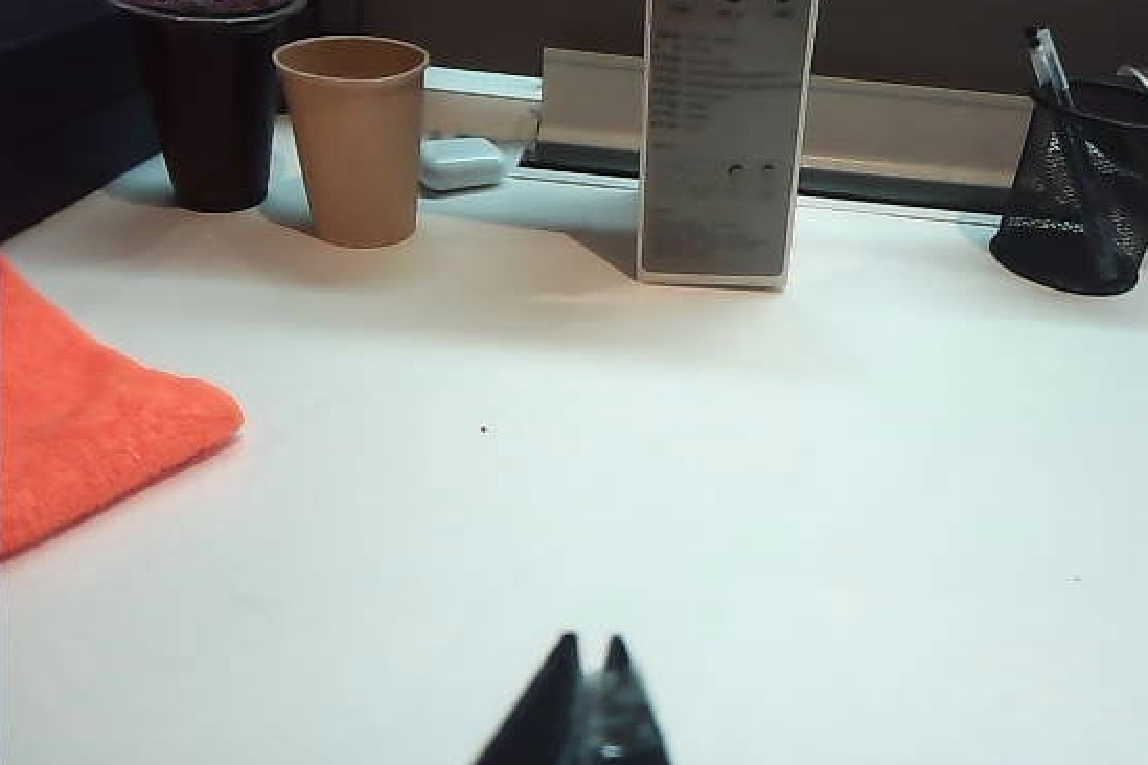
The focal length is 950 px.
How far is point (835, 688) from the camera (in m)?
0.282
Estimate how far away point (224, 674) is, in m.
0.268
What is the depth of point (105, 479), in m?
0.317
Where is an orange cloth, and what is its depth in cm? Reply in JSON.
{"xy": [80, 412], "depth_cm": 34.0}
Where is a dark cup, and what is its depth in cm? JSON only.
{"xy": [205, 78], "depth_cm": 46.7}
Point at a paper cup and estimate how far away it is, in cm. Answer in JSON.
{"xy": [356, 138], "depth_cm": 46.6}
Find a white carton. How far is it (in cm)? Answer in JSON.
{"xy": [722, 78], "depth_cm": 44.2}
